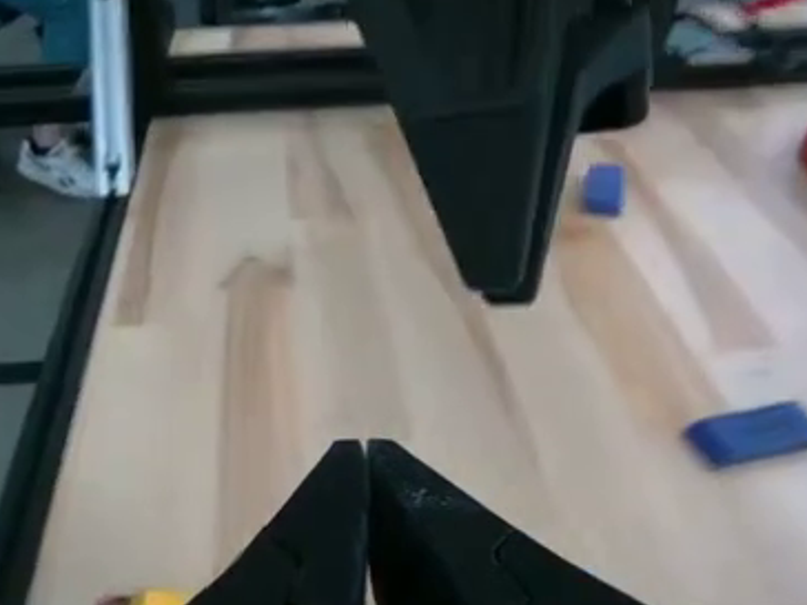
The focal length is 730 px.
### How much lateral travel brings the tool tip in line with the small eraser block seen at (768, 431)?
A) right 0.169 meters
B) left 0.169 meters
A

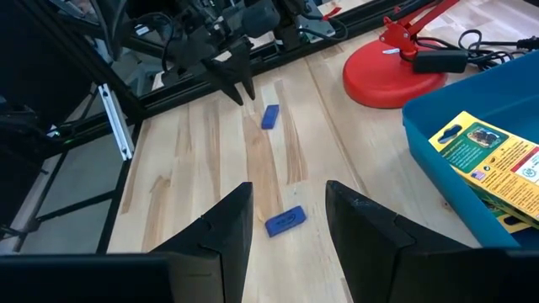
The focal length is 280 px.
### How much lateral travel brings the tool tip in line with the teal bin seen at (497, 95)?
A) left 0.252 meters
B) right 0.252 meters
B

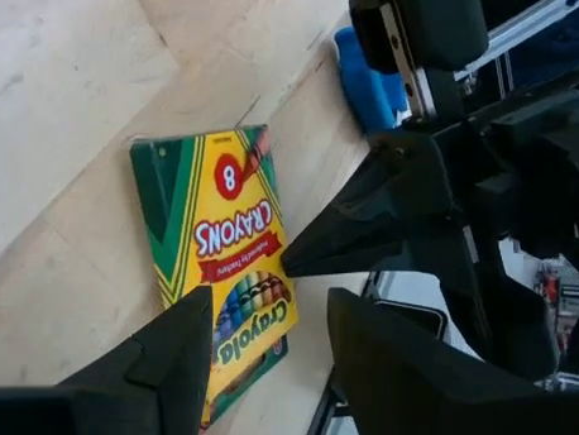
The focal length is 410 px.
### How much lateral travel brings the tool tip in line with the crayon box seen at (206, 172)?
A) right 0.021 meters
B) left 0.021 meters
B

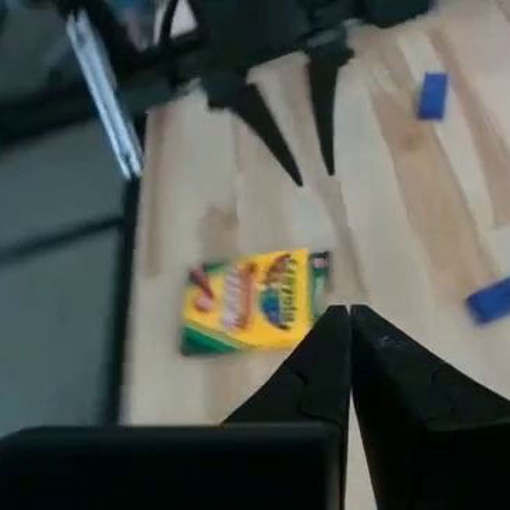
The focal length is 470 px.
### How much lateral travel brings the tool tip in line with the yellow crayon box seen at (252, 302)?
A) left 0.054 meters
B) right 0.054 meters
A

